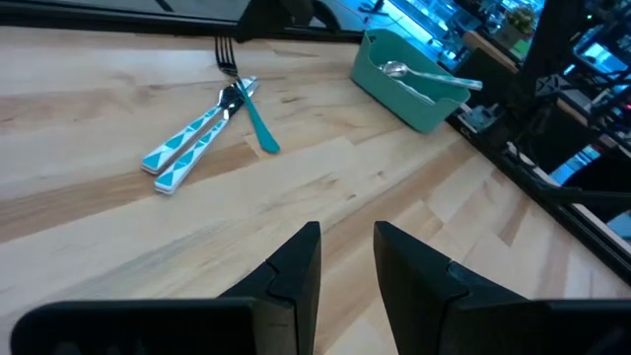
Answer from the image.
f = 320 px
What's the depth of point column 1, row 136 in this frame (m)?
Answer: ~0.228 m
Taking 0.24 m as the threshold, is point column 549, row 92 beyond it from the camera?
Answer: yes
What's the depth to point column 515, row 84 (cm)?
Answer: ~57.2 cm
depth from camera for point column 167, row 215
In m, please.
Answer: ~0.248 m
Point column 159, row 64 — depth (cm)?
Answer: ~36.1 cm
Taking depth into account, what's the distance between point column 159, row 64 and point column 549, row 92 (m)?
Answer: ~0.605 m
